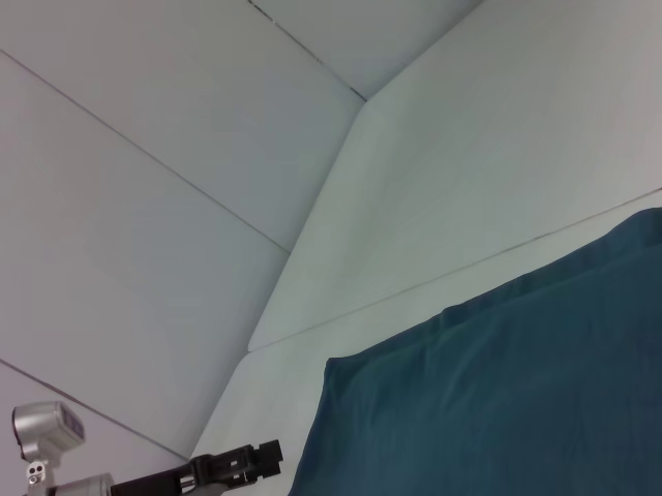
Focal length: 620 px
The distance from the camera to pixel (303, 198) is 1140 millimetres.
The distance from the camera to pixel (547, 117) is 623 millimetres.
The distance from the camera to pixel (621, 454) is 336 millimetres.
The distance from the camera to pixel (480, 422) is 443 millimetres.
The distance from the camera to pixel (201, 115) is 1063 millimetres.
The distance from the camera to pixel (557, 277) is 467 millimetres.
